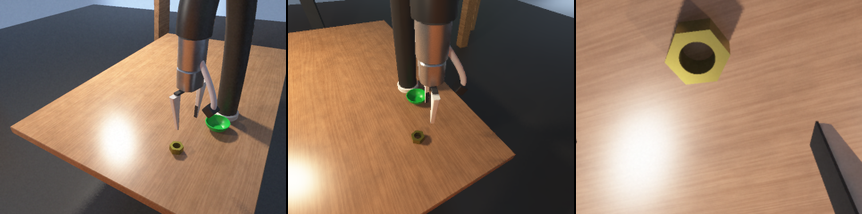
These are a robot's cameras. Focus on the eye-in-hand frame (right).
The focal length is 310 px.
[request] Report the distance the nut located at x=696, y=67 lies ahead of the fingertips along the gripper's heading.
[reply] 12.0 centimetres
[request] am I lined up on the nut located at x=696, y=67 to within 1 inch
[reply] no
